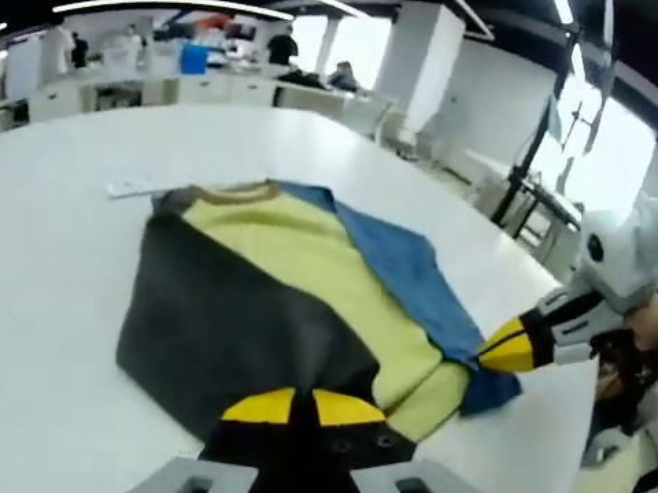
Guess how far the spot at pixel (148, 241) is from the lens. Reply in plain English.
The distance from the camera to the spot at pixel (148, 241) is 229 mm.

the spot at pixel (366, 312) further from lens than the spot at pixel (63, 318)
Yep.

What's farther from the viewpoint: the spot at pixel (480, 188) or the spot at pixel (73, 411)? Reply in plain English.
Seen from the camera, of the spot at pixel (480, 188) and the spot at pixel (73, 411) the further one is the spot at pixel (480, 188).

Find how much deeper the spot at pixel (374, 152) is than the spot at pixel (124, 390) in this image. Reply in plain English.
Behind the spot at pixel (124, 390), at a greater camera distance, sits the spot at pixel (374, 152), by 646 mm.

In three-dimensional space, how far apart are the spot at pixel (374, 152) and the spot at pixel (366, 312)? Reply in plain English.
The 3D distance between the spot at pixel (374, 152) and the spot at pixel (366, 312) comes to 621 mm.

